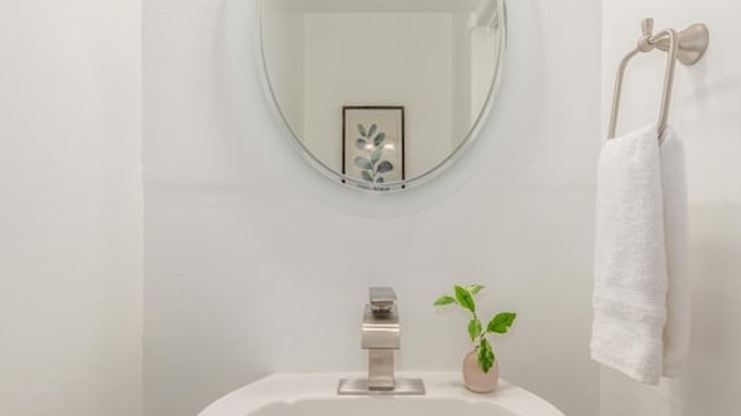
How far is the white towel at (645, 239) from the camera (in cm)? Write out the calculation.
Edges: (648, 126), (636, 381)
Physical size ≈ 34.8 cm
Size in pixels = √((648 - 636)² + (381 - 126)²) = 255 px
Focal length ≈ 470 px
Distance = focal length · physical size / size in pixels = 470 · 34.8 / 255 = 64.1 cm
